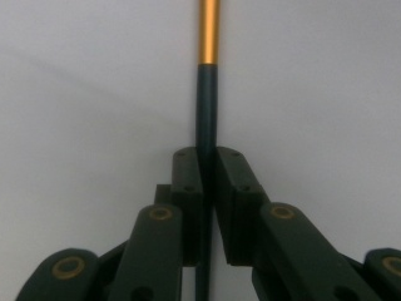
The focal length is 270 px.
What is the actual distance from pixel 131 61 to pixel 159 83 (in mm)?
14

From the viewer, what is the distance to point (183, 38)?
10.3 centimetres

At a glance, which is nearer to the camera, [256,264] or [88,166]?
[256,264]

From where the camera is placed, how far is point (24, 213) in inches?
4.53

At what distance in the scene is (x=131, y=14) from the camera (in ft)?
0.34

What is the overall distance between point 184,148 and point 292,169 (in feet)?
0.15

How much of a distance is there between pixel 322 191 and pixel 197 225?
0.07 metres

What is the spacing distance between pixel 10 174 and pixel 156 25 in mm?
88

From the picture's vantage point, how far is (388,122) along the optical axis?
0.11 meters

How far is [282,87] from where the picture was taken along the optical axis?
10.9 centimetres

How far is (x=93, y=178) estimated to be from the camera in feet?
0.37

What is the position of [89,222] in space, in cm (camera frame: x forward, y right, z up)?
(11.6, -4.9, -3.2)

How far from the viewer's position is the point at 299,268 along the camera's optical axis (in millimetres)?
49

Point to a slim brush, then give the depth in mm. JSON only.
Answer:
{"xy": [207, 81], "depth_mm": 94}

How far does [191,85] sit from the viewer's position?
104 mm

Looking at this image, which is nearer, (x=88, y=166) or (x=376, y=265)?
(x=376, y=265)

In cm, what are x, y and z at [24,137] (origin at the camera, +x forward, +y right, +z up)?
(11.0, -7.5, 0.6)

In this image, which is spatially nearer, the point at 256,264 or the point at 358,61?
the point at 256,264
